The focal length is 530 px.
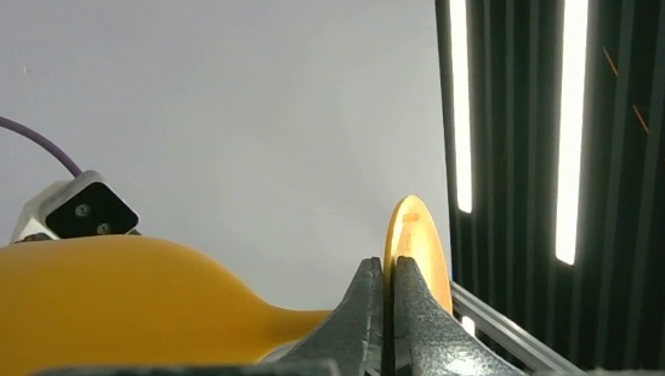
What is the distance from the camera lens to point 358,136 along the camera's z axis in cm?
82.7

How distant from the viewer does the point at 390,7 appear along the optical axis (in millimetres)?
789

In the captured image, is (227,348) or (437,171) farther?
(437,171)

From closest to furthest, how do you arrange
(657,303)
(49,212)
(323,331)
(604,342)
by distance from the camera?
(323,331) → (49,212) → (657,303) → (604,342)

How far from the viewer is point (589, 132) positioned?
6.303 feet

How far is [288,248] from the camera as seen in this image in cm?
83.3

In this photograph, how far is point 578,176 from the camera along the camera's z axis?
1991 millimetres

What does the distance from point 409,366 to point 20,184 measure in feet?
2.315

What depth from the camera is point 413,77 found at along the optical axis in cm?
83.5

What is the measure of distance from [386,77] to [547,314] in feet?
6.513

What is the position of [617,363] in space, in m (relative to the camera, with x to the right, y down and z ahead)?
(1.190, 0.736, 2.035)

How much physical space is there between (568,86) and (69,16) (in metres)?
1.784

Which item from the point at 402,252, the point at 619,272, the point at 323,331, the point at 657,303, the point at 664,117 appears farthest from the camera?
the point at 619,272

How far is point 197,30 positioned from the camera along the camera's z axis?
70.0 centimetres

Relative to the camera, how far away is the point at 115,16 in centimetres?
66.2

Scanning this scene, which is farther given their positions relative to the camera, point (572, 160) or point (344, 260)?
point (572, 160)

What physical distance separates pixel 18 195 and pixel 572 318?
2182 mm

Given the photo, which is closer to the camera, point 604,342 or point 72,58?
point 72,58

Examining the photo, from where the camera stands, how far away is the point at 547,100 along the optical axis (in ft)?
6.934

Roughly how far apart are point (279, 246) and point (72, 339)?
66.2 cm

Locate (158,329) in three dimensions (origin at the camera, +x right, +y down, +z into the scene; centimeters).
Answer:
(-5.2, 4.3, 16.5)

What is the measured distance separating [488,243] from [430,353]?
2.807m

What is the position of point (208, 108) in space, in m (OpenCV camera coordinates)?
(-0.163, -0.106, 0.731)
